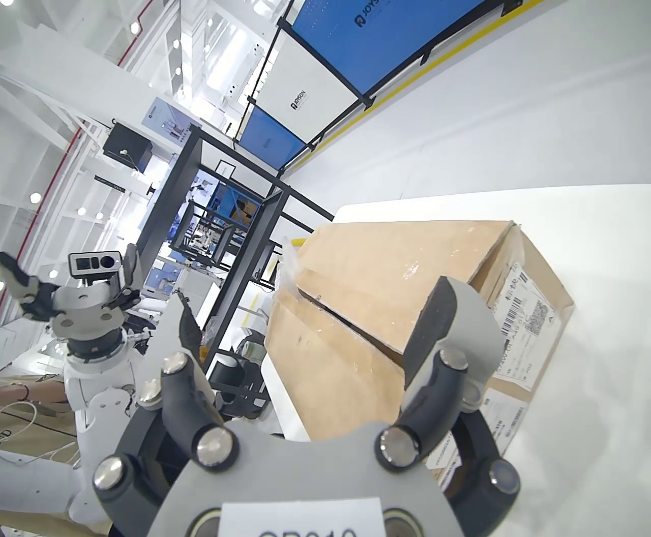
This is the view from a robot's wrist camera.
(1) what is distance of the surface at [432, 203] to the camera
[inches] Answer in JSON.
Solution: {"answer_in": 18.0}
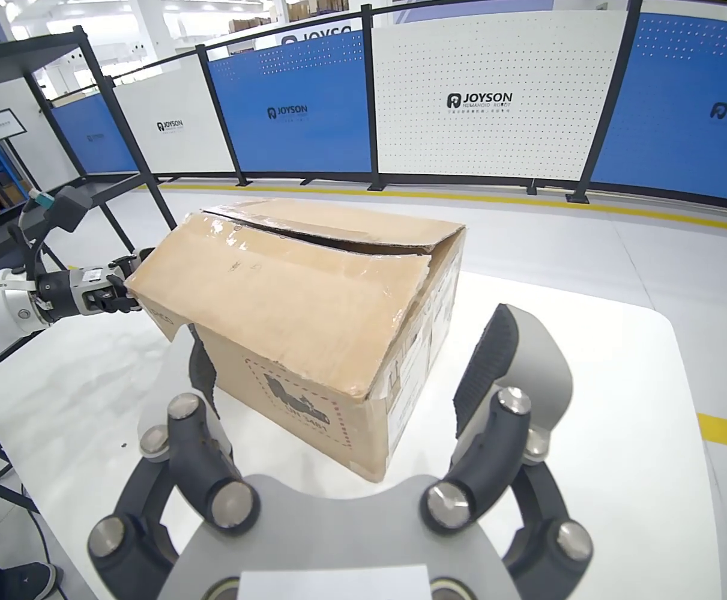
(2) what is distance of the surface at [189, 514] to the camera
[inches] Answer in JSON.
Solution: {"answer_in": 11.0}
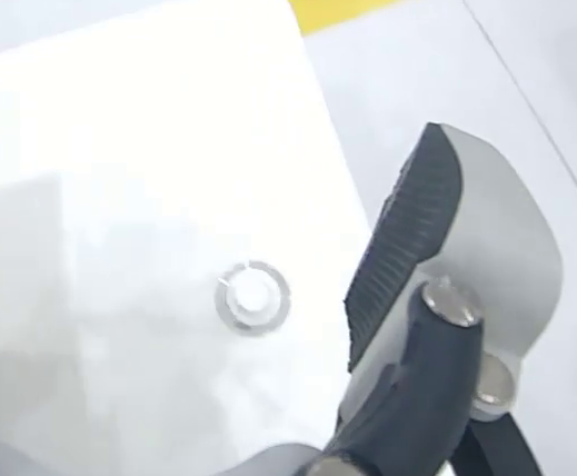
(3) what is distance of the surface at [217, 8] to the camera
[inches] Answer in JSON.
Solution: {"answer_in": 15.8}
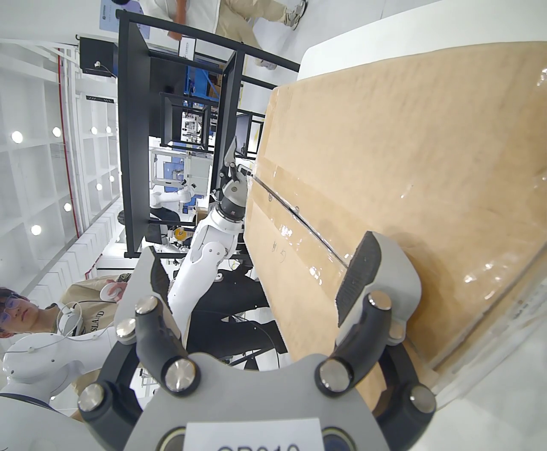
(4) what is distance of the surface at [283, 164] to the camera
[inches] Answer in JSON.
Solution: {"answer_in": 8.5}
